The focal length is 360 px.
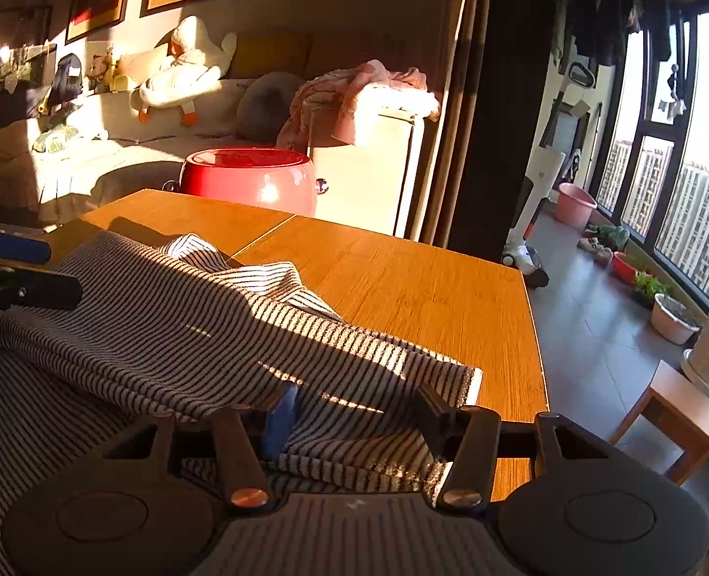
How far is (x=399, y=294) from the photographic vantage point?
0.294 metres

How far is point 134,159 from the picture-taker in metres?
1.012

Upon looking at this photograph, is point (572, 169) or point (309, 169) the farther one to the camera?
point (572, 169)

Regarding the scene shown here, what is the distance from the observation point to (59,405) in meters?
0.115

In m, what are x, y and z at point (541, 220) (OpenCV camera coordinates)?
(1.596, -0.592, 2.776)

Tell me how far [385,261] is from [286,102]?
1160 mm

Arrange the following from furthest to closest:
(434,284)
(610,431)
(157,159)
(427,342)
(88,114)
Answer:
1. (88,114)
2. (157,159)
3. (610,431)
4. (434,284)
5. (427,342)

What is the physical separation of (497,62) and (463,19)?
0.841ft

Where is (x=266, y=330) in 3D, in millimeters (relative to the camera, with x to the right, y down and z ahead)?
(-39, 19, 157)

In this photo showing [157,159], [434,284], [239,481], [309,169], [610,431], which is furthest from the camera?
[157,159]

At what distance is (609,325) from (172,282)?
72.02 inches

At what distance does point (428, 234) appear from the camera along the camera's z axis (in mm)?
1028

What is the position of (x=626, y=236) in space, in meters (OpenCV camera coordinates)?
(2.184, -0.444, 2.283)

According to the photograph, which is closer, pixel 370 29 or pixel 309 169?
pixel 309 169

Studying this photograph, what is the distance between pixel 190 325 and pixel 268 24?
1.769 metres

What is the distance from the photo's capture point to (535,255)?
5.585 feet

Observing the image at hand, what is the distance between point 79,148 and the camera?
4.064 ft

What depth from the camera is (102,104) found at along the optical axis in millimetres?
1467

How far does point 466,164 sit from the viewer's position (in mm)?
1106

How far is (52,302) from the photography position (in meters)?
0.138

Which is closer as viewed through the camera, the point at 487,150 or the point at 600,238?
the point at 487,150

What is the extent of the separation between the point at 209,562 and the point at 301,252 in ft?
1.013

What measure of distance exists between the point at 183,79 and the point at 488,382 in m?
1.749
